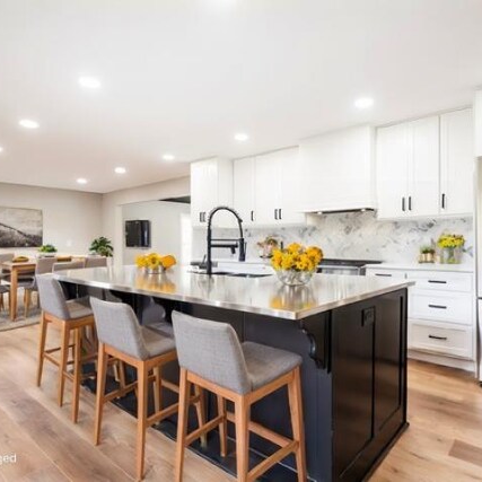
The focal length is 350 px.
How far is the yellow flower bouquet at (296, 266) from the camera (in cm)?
196.3
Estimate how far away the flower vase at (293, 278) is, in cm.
197.3
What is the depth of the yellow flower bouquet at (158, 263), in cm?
275.2
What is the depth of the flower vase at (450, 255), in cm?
362.7
